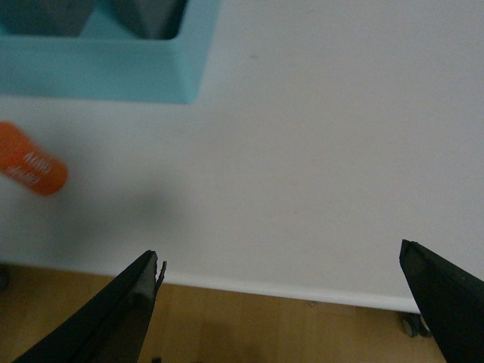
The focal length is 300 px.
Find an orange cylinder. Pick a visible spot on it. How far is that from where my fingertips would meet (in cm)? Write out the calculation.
Where the fingertips would meet: at (266, 252), depth ~ 10.0 cm
Orange cylinder: at (30, 170), depth ~ 31.1 cm
Forward = object depth - fingertip depth = 31.1 - 10.0 = 21.1 cm
Right of the fingertips ~ -22.8 cm
Down from the fingertips ~ -3.8 cm
Total distance = sqrt(forward**2 + right**2 + down**2) = sqrt(21.1**2 + (-22.8)**2 + (-3.8)**2) = 31.3 cm
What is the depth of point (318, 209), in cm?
32.4
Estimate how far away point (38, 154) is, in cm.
31.9
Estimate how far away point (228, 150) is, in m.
0.36
